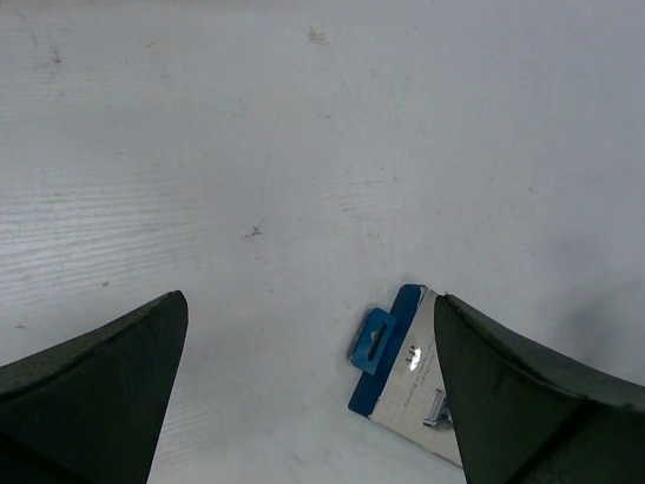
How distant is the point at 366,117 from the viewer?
0.401 meters

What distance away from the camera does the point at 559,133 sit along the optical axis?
1.703 feet

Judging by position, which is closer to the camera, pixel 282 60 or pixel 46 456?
pixel 46 456

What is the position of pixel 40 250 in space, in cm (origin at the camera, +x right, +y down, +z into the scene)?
(-17.4, 0.5, 28.6)

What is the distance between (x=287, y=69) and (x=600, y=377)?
13.42 inches

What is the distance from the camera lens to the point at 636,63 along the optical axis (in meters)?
0.602

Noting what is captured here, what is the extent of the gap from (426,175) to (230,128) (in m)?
0.184

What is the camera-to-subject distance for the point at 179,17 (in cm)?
33.6

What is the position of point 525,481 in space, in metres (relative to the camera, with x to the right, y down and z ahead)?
(0.036, 0.043, 0.081)

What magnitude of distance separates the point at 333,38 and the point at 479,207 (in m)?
0.209

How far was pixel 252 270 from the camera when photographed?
0.346 metres

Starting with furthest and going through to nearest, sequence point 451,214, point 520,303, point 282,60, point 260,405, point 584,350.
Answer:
point 584,350 > point 520,303 > point 451,214 > point 282,60 > point 260,405

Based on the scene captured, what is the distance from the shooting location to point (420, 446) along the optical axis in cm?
40.2

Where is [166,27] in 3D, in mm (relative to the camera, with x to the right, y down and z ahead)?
(-111, -152, 331)

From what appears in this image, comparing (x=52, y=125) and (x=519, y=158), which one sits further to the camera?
(x=519, y=158)

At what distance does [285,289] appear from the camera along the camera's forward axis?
356 mm

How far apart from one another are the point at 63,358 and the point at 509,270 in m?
0.446

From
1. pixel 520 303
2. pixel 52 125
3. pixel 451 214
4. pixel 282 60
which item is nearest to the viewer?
pixel 52 125

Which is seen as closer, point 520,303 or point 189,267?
point 189,267

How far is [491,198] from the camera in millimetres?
462

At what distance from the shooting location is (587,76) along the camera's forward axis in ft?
1.809

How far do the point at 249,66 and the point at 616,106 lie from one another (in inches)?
18.81

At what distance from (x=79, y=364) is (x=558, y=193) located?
528 millimetres
